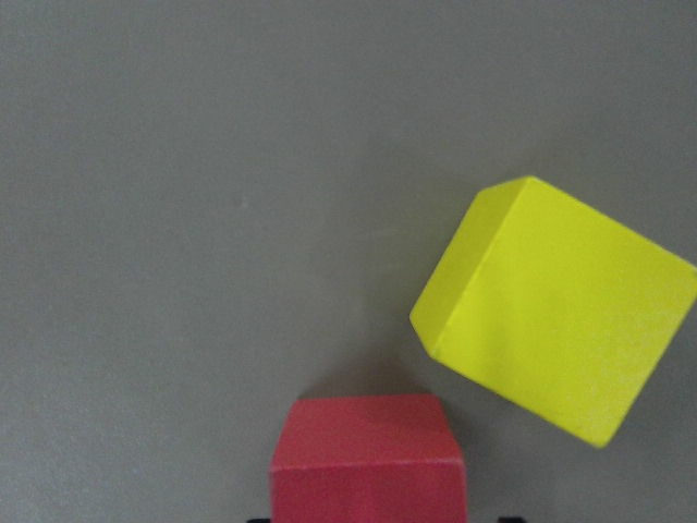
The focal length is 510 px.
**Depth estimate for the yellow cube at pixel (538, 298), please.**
about 12.0 cm

